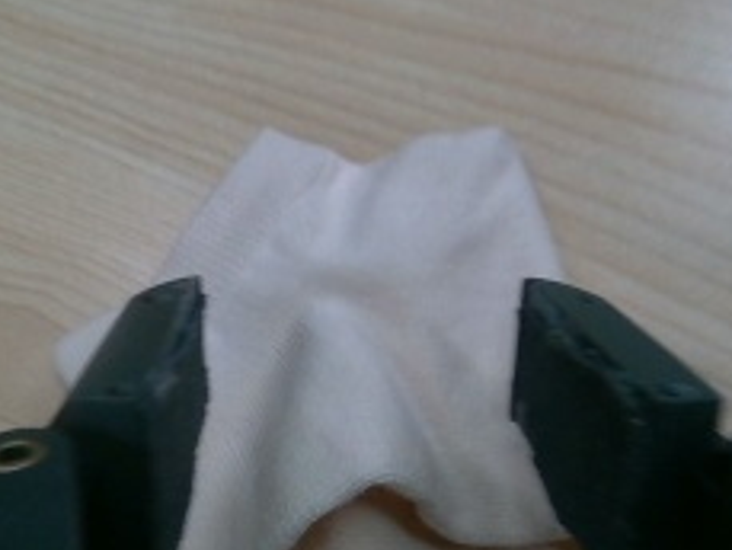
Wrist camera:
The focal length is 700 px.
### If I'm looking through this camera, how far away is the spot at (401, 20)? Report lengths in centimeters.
Roughly 18.1 cm.

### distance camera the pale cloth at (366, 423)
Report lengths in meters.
Roughly 0.093 m.

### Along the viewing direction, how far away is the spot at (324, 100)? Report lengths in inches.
Roughly 6.6 in.

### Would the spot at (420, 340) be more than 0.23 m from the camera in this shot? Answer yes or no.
No.

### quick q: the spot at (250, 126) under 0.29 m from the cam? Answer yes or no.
Yes.

